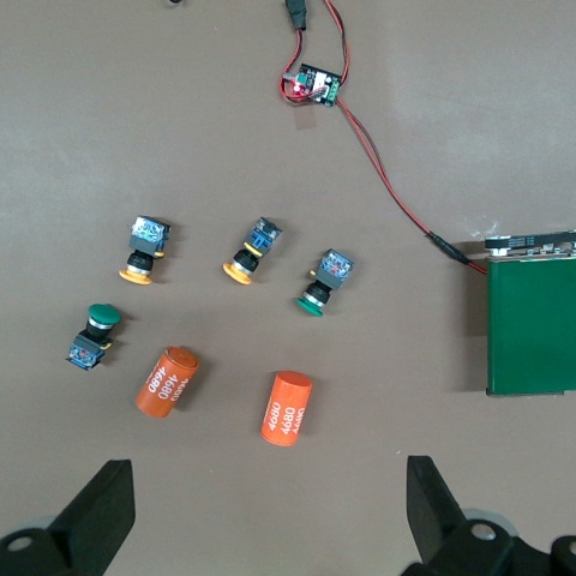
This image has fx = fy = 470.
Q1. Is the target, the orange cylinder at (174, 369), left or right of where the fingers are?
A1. left

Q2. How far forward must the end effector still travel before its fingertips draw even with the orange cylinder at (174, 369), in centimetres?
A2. 39.0 centimetres

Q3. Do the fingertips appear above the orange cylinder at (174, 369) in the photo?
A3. no

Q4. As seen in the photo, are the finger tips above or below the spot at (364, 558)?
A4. above

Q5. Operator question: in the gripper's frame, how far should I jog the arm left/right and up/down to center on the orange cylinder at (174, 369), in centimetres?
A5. left 14.4 centimetres; down 6.3 centimetres

